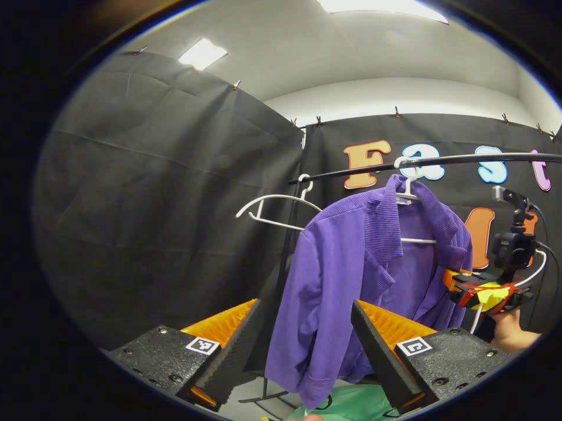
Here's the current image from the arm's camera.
Depth reading at the purple shirt at pixel (x=370, y=275)?
0.267m.
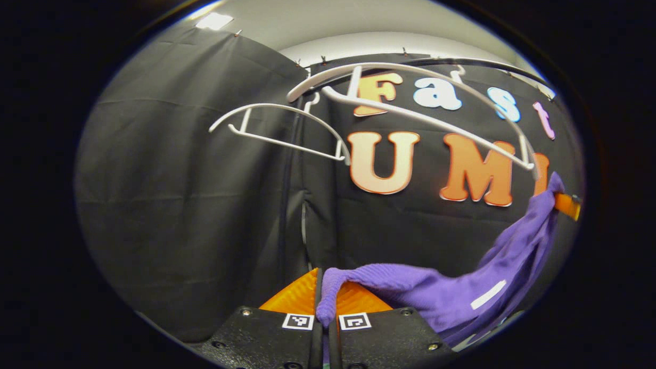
Depth reading at the point at (x=411, y=158)?
0.654m.
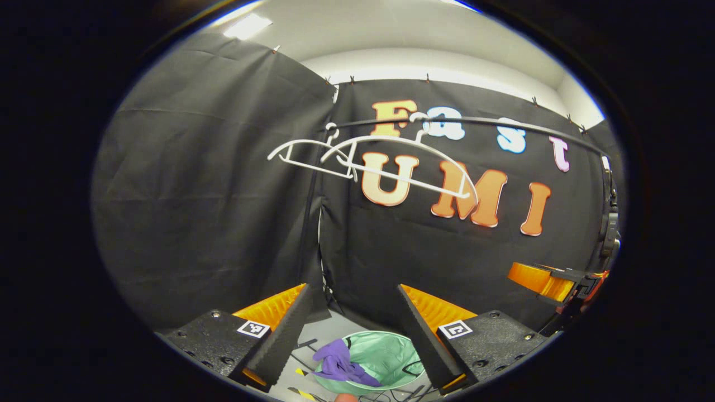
Depth reading at the point at (x=388, y=82)?
0.907m.
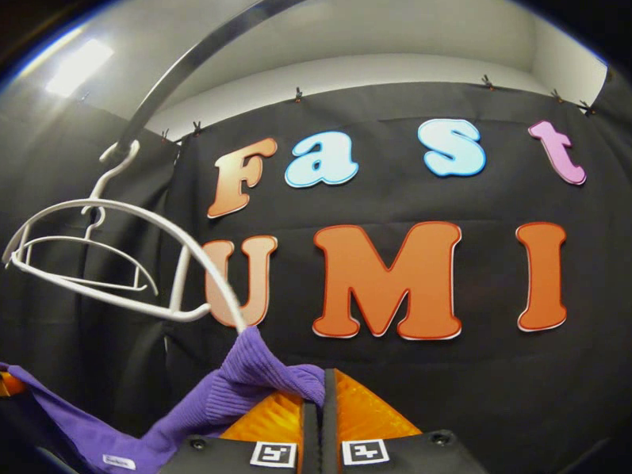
Depth reading at the point at (x=280, y=249)?
0.745m.
